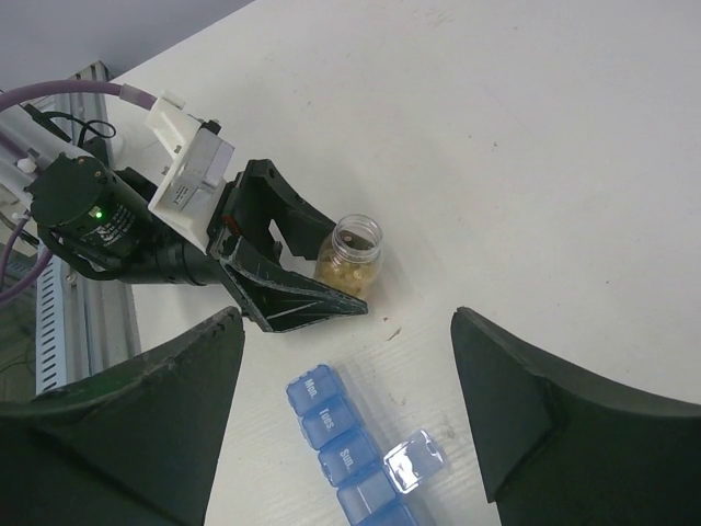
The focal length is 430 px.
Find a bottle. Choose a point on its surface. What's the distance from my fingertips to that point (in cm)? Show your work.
Where the fingertips would meet: at (348, 316), depth ≈ 14.9 cm
Bottle: at (348, 263), depth ≈ 31.3 cm
Ahead = object depth - fingertip depth = 31.3 - 14.9 = 16.4 cm
Right of the fingertips ≈ -0.1 cm
Down from the fingertips ≈ -1.9 cm
Distance = √(ahead² + right² + down²) = √(16.4² + (-0.1)² + (-1.9)²) = 16.5 cm
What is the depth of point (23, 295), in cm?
52.3
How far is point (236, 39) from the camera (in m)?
0.639
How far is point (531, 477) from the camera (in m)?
0.086
